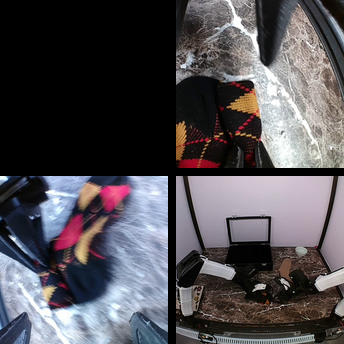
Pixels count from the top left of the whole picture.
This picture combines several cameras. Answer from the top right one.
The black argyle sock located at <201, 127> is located 4 centimeters from the end effector's fingertips.
